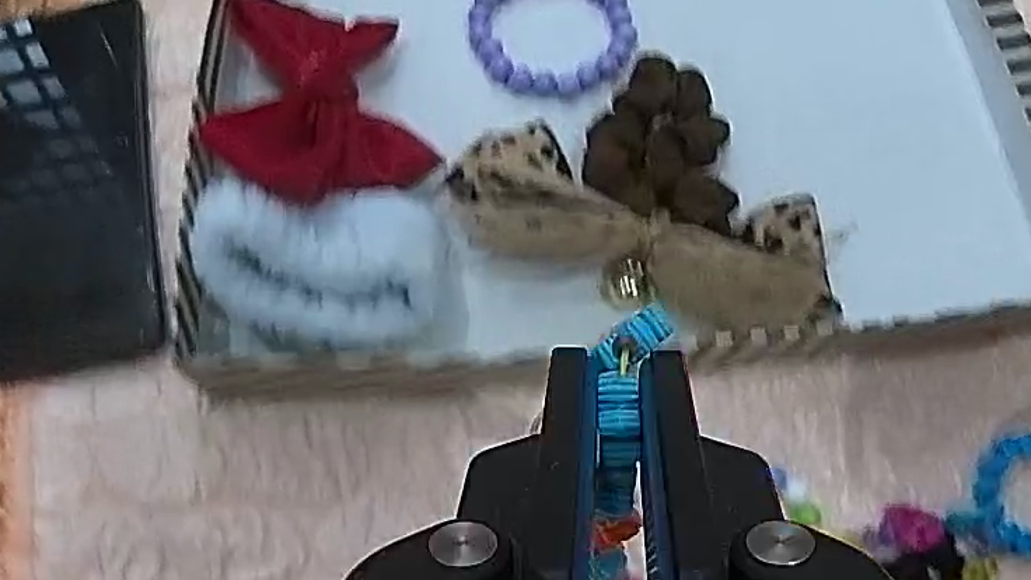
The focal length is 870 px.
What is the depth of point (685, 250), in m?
0.273
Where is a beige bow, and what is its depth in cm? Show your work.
Pixel: (516, 196)
Edge pixels: (447, 176), (827, 280)
Size in the image = √((827 - 447)² + (280 - 176)²) = 394 px
Actual size ≈ 13.0 cm
Distance from the camera = focal length × actual size / size in the image = 870 × 13.0 / 394 = 28.7 cm
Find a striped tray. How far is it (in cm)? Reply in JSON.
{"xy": [842, 6], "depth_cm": 37.7}
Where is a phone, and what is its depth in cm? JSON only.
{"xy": [63, 177], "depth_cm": 27.6}
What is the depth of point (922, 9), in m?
0.384
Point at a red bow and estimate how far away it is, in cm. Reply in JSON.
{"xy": [306, 146], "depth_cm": 26.1}
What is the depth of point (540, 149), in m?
0.310
